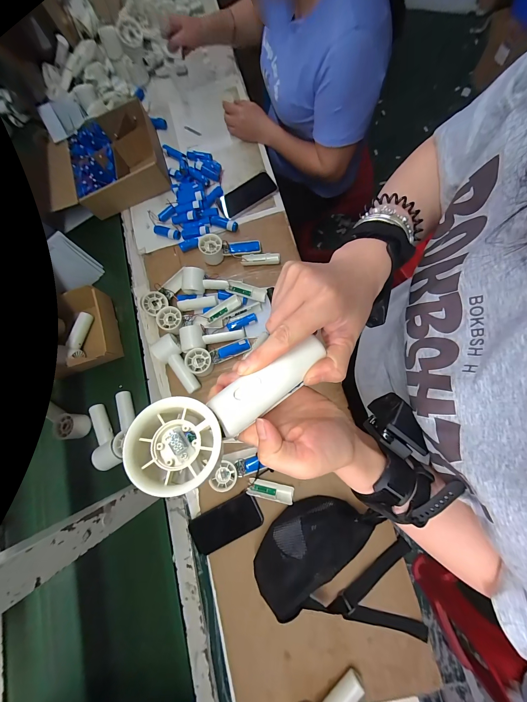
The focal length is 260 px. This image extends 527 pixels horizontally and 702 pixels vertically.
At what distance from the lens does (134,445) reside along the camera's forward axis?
6.22 inches

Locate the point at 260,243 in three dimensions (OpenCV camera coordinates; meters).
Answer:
(-0.008, -0.266, 0.641)

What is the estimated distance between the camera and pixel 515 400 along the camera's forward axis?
165 millimetres

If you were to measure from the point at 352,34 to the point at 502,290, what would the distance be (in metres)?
0.629

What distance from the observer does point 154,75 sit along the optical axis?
0.784 metres

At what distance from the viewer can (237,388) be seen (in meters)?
0.182

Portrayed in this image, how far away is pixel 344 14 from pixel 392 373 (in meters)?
0.660

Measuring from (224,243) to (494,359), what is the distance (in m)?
0.598

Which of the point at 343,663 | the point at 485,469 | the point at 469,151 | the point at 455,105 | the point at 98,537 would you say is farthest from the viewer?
the point at 455,105

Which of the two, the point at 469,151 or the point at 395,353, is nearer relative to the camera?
the point at 469,151

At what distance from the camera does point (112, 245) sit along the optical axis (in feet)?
2.387

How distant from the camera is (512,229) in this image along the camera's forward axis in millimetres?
162

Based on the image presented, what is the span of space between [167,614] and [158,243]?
1.010 metres

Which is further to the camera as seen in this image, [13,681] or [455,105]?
[455,105]

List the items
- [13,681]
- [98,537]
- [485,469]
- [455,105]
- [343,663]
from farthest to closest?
[455,105] → [13,681] → [343,663] → [98,537] → [485,469]

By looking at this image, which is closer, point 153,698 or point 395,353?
point 395,353

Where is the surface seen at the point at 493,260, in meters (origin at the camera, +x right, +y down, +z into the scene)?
(0.155, -0.061, 0.174)

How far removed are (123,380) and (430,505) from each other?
652mm

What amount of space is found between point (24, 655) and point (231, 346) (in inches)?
32.78

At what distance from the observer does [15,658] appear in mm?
574

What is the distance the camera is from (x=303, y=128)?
65.9 cm

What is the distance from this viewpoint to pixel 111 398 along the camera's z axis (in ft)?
2.083

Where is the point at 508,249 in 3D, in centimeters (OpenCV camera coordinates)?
(15.8, -6.6, 16.6)
